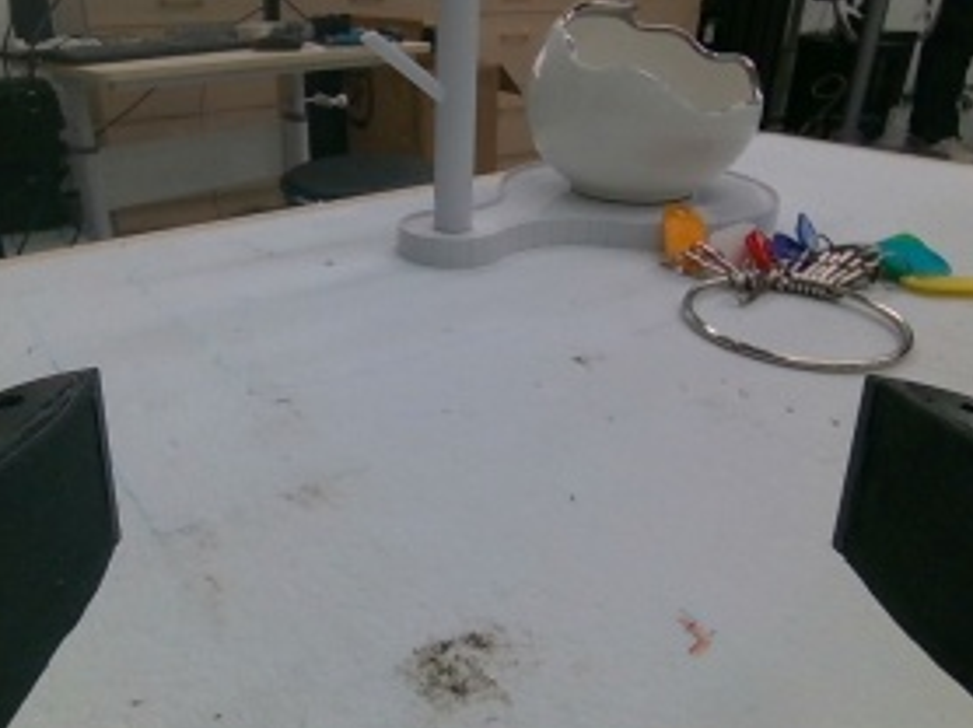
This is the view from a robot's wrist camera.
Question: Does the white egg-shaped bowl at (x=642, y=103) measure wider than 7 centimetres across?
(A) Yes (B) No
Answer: (A)

